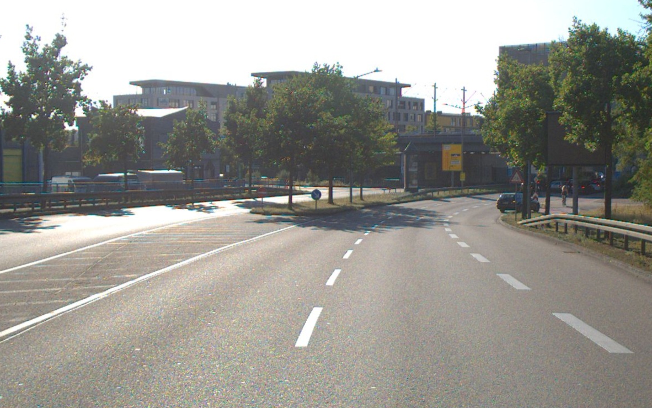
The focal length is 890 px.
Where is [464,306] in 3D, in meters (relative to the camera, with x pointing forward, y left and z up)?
(12.43, -1.94, -1.37)

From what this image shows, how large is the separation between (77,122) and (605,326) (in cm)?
3507

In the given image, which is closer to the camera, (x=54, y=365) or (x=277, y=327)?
(x=54, y=365)

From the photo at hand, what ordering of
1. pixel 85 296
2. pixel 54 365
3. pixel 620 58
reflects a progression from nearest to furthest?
pixel 54 365 < pixel 85 296 < pixel 620 58

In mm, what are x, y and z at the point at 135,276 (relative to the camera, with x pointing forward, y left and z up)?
(16013, 3328, -1212)

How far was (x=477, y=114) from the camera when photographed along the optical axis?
52.2m

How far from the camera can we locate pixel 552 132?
3613cm

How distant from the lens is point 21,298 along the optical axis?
12.9 m

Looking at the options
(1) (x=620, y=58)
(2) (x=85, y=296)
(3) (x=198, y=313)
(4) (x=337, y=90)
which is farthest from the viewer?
(4) (x=337, y=90)

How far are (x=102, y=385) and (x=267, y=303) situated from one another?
17.0 feet

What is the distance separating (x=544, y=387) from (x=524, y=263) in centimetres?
1375

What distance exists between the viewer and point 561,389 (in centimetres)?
706

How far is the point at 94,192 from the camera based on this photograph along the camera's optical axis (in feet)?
188

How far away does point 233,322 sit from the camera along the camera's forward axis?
10.6 metres

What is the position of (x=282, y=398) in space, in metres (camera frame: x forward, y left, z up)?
(6.80, 0.32, -1.40)

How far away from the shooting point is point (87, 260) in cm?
1917

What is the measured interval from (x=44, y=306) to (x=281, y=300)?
3.13 meters

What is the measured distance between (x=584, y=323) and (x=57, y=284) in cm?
846

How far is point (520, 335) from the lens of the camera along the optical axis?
32.0 feet

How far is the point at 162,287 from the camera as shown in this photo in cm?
1427

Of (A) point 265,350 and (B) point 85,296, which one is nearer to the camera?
(A) point 265,350

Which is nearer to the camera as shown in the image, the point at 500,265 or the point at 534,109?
the point at 500,265

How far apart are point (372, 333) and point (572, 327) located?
2.50m
